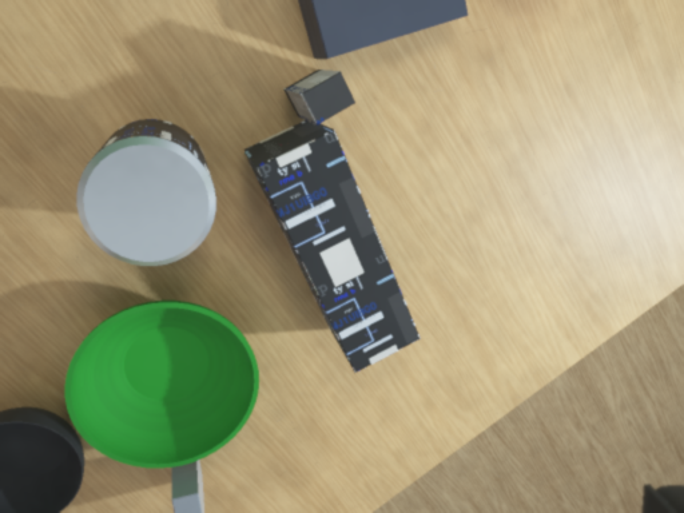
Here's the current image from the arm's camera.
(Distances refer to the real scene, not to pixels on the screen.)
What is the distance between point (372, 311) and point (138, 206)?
0.177 metres.
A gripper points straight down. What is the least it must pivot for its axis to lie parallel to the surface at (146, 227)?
90 deg.
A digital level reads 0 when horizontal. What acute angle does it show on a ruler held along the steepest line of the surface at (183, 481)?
90 deg.
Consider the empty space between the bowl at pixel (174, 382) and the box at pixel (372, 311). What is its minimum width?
0.060 metres.
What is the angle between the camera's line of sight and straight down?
24 deg.
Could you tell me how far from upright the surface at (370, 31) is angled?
90 deg.
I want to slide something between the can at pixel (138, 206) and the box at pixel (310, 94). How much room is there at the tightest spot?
0.073 metres.
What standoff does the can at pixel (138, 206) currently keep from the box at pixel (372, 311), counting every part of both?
0.028 metres.
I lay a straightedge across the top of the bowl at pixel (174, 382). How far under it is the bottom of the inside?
0.038 metres.
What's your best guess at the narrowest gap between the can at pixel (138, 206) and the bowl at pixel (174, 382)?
0.048 metres.
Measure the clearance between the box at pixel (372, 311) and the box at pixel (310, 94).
0.005 metres.
